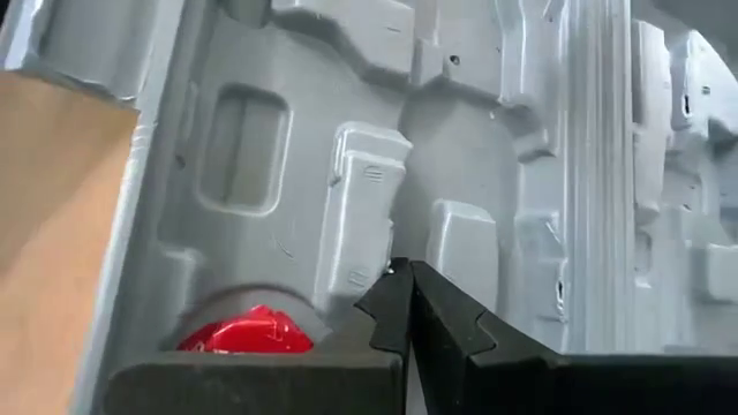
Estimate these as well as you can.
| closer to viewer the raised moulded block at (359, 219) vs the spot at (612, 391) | the spot at (612, 391) |
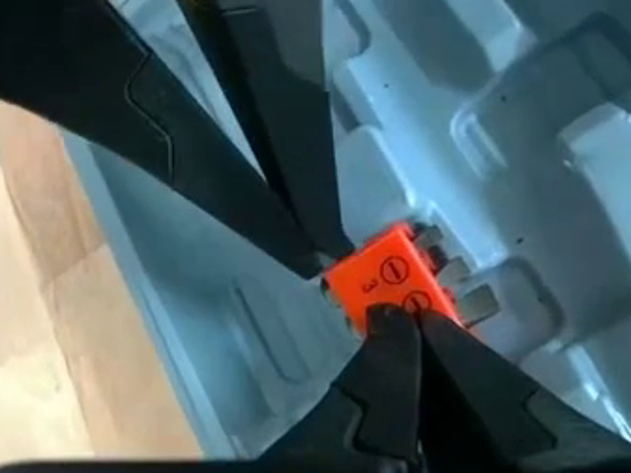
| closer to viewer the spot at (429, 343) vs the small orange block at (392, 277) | the spot at (429, 343) |
